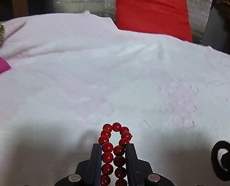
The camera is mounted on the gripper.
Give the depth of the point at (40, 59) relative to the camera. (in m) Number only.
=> 0.398
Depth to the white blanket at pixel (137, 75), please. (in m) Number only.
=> 0.330
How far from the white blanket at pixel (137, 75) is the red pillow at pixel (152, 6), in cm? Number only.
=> 56.0
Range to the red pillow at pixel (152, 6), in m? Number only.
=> 0.693
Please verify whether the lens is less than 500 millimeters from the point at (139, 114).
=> Yes
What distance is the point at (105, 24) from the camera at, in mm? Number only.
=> 529
